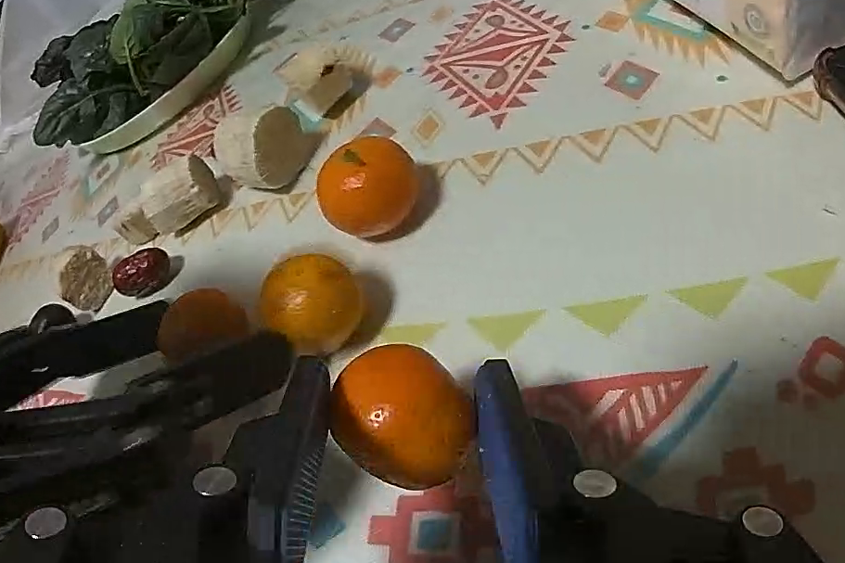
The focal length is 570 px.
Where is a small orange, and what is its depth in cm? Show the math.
Position in the image: (310, 295)
Edges: (270, 271), (353, 331)
Apparent size = sqrt((353 - 270)**2 + (331 - 271)**2) = 102 px
True size ~ 3.1 cm
Distance from the camera = focal length * true size / apparent size = 570 * 3.1 / 102 = 17.3 cm
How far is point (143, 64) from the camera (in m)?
0.34
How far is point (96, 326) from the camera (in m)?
0.18
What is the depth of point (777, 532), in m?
0.06
